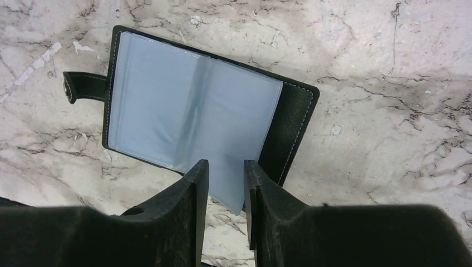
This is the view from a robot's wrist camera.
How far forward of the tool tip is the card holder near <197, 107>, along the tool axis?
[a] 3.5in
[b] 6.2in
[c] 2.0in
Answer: c
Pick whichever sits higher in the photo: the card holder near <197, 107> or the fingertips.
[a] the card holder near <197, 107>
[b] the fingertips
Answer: a
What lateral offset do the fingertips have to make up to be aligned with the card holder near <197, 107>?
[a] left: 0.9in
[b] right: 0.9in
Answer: a
